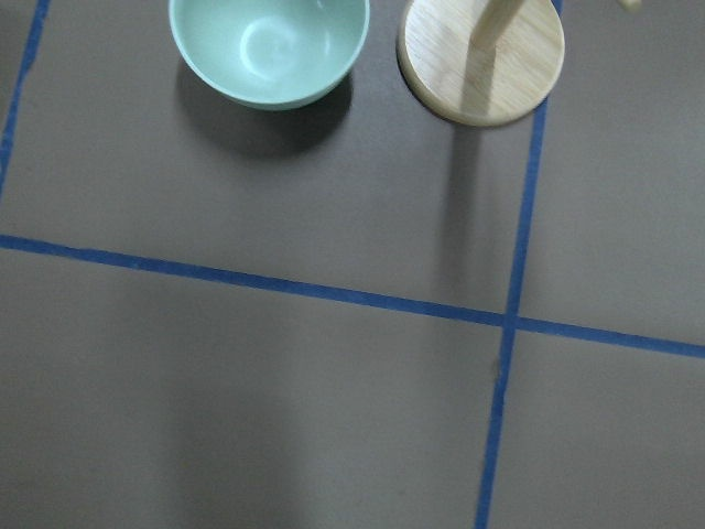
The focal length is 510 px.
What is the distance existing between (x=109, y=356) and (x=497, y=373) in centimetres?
29.1

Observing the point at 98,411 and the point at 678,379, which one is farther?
the point at 678,379

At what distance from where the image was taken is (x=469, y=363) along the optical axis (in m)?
0.390

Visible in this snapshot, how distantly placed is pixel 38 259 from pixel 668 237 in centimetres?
48.7

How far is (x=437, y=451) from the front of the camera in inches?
15.12

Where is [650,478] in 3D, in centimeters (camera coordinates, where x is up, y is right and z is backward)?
(-16.7, 22.9, -39.2)

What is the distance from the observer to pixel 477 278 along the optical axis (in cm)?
39.5

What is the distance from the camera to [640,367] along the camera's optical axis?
39.8cm

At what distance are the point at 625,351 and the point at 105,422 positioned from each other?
39.7 cm

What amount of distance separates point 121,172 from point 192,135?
2.36 inches

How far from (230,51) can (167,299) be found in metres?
0.192

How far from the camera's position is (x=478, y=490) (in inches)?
15.11

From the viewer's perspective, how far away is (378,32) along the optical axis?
405mm

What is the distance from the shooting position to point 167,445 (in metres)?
0.373

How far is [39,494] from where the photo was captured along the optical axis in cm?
36.5

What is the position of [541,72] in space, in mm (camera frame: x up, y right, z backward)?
(150, 148, -402)

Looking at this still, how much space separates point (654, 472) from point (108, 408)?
41.6cm

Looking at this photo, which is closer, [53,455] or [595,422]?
[53,455]

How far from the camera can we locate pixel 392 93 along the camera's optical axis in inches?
15.84

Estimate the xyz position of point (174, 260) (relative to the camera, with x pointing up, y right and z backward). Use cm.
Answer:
(0.2, -13.5, -38.3)
